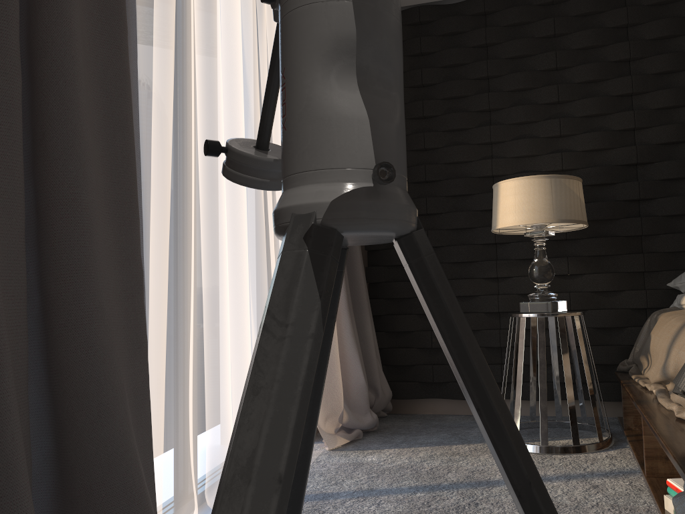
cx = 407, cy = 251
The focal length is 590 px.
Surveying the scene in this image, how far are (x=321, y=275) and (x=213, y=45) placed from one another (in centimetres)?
159

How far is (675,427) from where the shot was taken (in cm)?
185

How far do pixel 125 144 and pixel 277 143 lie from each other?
139 centimetres

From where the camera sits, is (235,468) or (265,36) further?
(265,36)

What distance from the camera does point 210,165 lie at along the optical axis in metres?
1.70

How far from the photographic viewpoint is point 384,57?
0.41m

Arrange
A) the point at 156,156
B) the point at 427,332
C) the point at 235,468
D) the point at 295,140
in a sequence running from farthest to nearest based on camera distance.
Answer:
1. the point at 427,332
2. the point at 156,156
3. the point at 295,140
4. the point at 235,468

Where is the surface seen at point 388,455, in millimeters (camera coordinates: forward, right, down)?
(2621, -82, 909)

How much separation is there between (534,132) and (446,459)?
1914 millimetres

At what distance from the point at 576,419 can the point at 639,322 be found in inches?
35.5

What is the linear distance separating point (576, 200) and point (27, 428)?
7.83 feet

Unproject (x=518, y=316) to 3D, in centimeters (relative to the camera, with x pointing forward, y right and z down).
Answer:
(276, 52, 31)

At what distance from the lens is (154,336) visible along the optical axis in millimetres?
1354

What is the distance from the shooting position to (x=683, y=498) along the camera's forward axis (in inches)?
47.0

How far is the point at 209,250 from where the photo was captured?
5.52ft

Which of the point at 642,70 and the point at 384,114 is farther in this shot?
the point at 642,70

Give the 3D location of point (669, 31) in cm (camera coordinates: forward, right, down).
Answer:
(325, 145, -121)

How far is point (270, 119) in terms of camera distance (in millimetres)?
546

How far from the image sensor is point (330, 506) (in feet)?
6.52

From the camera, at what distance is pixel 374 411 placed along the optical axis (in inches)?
129

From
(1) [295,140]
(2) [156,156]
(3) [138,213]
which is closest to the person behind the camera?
(1) [295,140]

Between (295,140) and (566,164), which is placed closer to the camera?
(295,140)

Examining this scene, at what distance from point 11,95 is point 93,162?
151 mm
